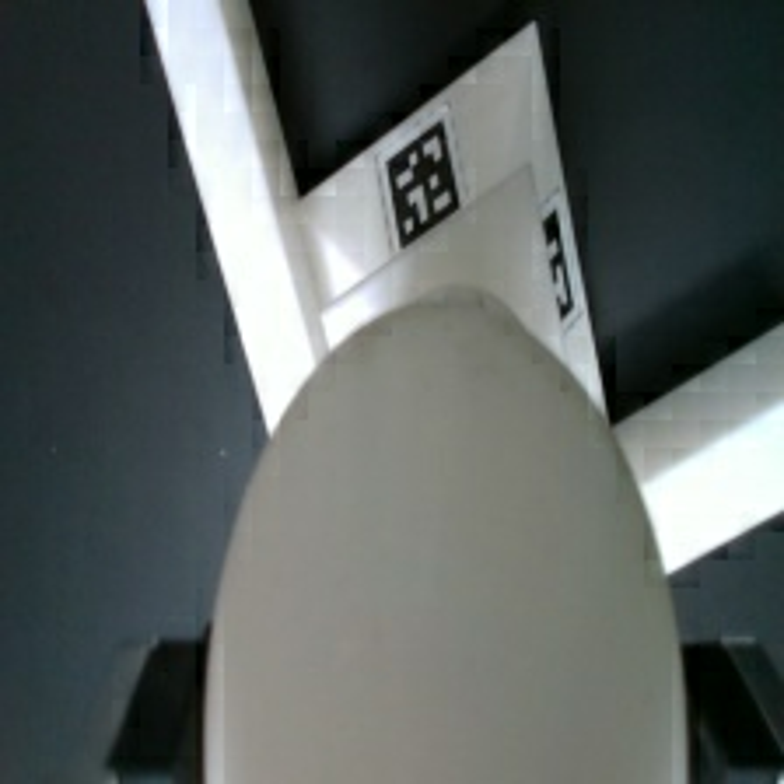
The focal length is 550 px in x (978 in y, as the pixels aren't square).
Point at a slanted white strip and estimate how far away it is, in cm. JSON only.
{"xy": [211, 54], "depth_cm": 16.1}
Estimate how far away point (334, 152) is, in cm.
19.3
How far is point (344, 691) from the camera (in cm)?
6.4
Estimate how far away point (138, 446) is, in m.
0.218
